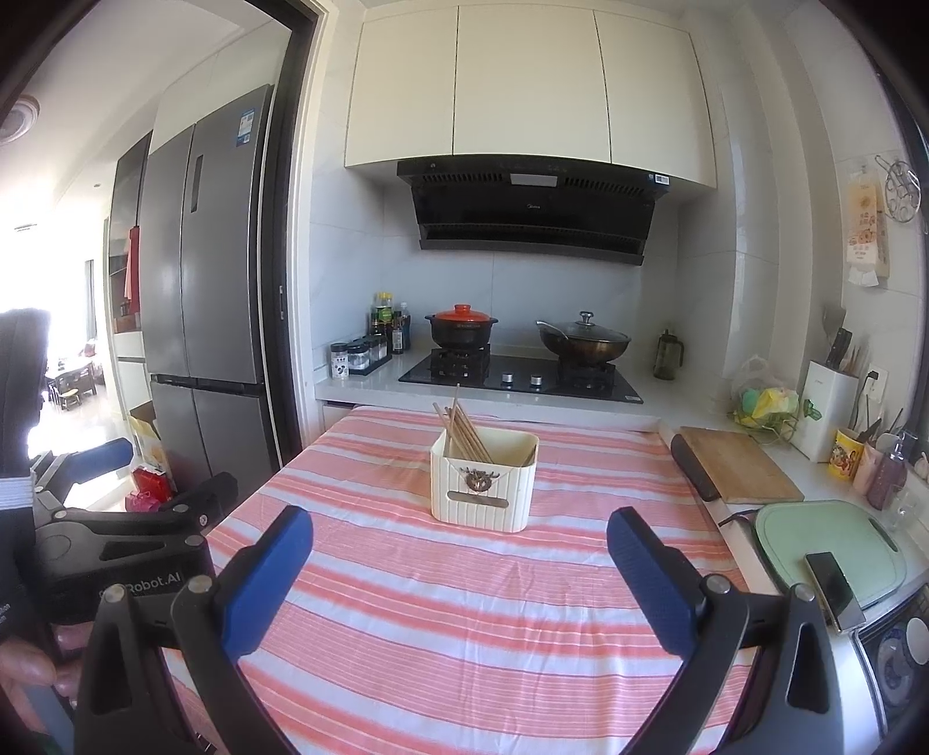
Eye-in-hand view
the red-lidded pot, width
about 8.6 in

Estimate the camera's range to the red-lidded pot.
about 45.4 in

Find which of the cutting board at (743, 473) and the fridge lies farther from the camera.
the fridge

